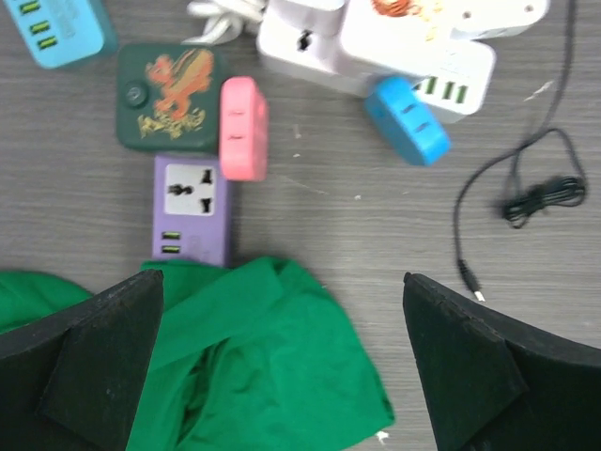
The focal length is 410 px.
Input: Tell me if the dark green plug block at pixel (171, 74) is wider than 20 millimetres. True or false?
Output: true
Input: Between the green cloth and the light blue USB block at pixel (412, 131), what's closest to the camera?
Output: light blue USB block
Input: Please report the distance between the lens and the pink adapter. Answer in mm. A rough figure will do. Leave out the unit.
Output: 214
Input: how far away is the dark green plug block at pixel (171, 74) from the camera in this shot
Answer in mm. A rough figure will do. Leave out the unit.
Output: 211
